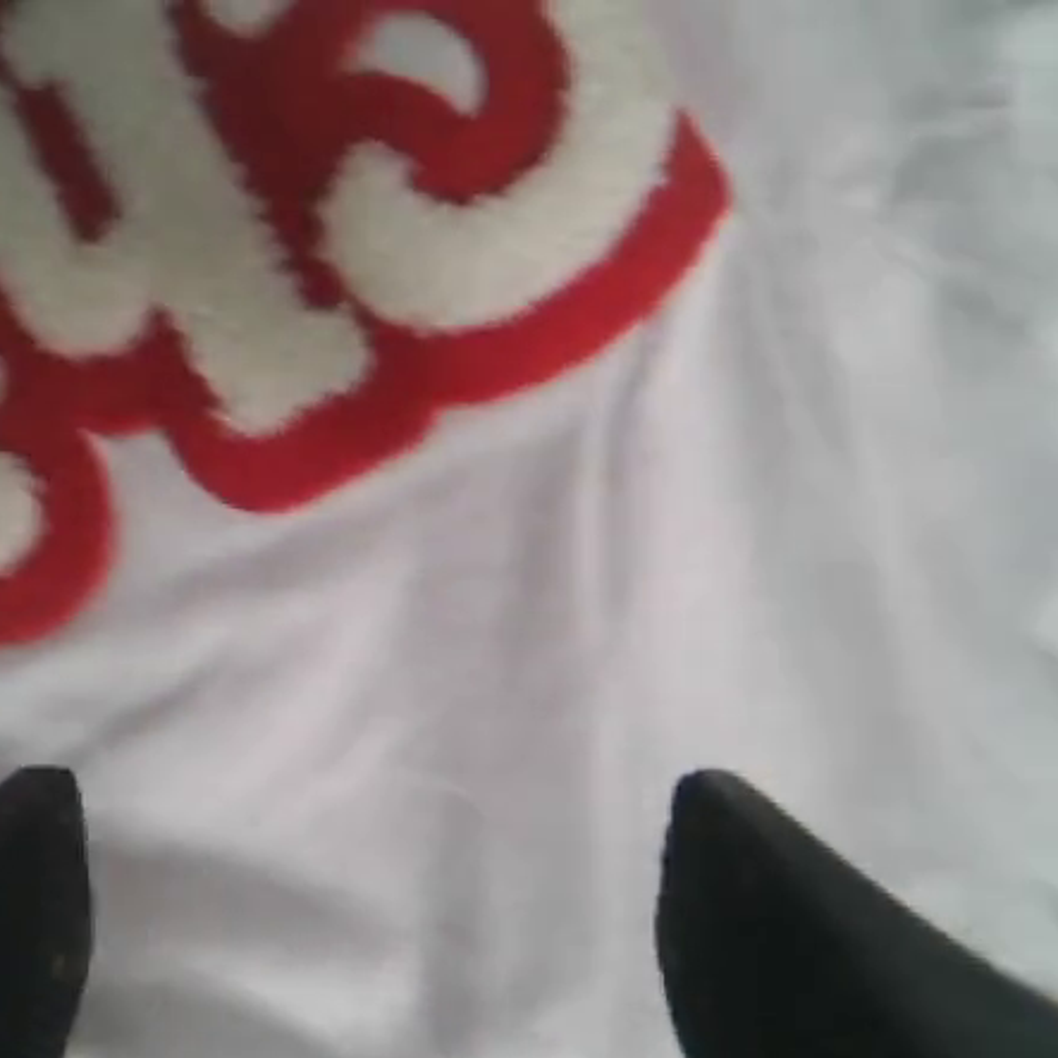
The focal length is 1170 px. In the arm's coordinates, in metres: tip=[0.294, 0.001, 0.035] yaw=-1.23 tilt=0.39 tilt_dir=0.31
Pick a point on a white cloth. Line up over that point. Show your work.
White cloth: pixel (808, 543)
Going straight down, the gripper lands at: (372, 776)
Gap right in the image ~ 0.061 m
Gap up in the image ~ 0.034 m
Image right, in the arm's axes = (cos(yaw), sin(yaw)) = (cos(-1.23), sin(-1.23)) = (0.334, -0.942)
Image up, in the arm's axes = (-sin(yaw), cos(yaw)) = (0.942, 0.334)
Move = gap right * image right + gap up * image up = 0.061 * (0.334, -0.942) + 0.034 * (0.942, 0.334) = (0.052, -0.046) m
Goal = tip + move = (0.294, 0.001) + (0.052, -0.046) = (0.346, -0.045) m
Distance to move = sqrt(0.052**2 + (-0.046)**2) = 0.069 m
Lined up before moving (within 0.02 m)? 0.069 >= 0.02, so no
